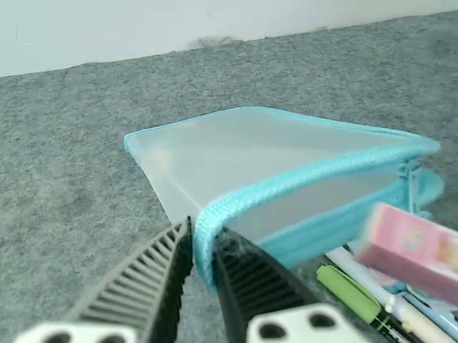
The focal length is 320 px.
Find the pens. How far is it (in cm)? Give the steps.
Location: (352, 291)
Opposite edges: (359, 316), (374, 298)
Apparent size = sqrt((374 - 359)**2 + (316 - 298)**2) = 23 px
Actual size ~ 1.5 cm
Distance = focal length * actual size / apparent size = 320 * 1.5 / 23 = 20.9 cm
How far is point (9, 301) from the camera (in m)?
0.23
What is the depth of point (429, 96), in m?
0.36
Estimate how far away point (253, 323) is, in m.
0.07
